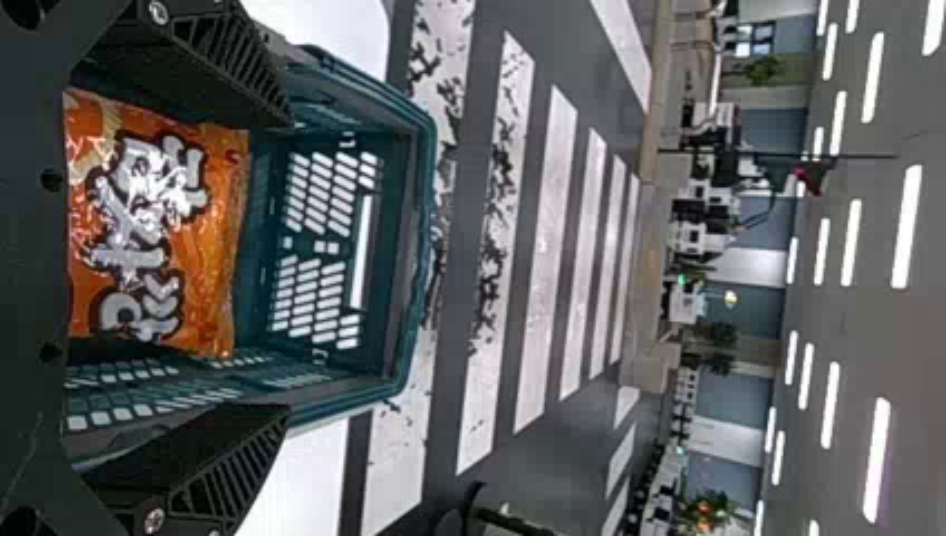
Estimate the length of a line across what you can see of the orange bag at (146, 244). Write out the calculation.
Actual span ≈ 13.1 cm
Edge pixels: (138, 338), (158, 116)
Apparent span = √((158 - 138)² + (338 - 116)²) = 223 px
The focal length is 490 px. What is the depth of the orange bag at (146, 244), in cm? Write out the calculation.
Distance from the camera = focal length · actual span / apparent span = 490 · 13.1 / 223 = 28.8 cm
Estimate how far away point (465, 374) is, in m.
2.44
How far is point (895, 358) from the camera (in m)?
4.78
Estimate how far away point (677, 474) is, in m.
10.60
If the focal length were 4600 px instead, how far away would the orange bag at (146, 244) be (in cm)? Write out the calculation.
Distance from the camera = focal length · actual span / apparent span = 4600 · 13.1 / 223 = 270.2 cm
